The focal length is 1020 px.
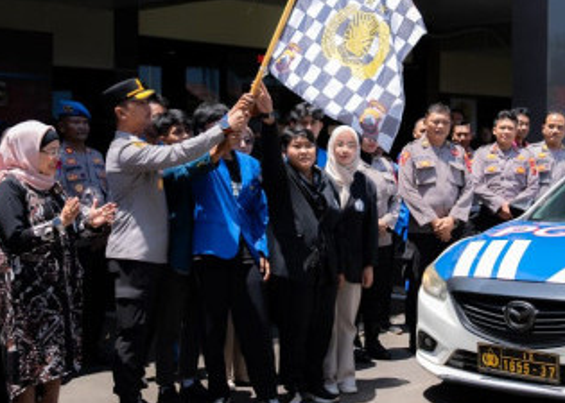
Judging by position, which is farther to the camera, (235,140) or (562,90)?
(562,90)

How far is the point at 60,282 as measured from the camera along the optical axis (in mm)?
5588

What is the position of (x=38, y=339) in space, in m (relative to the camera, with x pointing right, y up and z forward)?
(-1.26, -0.72, 5.47)

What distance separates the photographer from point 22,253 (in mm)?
5416

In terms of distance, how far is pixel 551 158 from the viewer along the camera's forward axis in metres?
9.13

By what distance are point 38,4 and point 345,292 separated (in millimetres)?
11258

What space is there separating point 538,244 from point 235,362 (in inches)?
90.5

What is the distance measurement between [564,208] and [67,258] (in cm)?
350

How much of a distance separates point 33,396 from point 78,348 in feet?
1.11

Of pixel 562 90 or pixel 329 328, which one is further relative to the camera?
pixel 562 90

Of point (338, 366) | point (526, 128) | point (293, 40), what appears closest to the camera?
point (293, 40)

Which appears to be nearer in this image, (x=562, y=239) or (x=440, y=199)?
(x=562, y=239)

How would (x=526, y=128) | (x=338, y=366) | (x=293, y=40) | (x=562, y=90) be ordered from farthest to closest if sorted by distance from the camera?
(x=562, y=90)
(x=526, y=128)
(x=338, y=366)
(x=293, y=40)

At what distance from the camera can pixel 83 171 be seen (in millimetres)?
7928

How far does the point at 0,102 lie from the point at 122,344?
35.3 ft

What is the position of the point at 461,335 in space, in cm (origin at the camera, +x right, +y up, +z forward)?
(107, -81, 600)

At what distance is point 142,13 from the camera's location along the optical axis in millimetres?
17472

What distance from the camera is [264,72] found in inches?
213

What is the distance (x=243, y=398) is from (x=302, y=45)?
8.12 ft

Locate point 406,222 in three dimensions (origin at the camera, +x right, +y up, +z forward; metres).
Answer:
(1.02, -0.18, 8.34)

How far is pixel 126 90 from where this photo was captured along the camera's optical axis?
5913mm

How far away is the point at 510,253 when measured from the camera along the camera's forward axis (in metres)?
6.18

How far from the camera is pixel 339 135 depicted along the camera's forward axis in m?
6.63
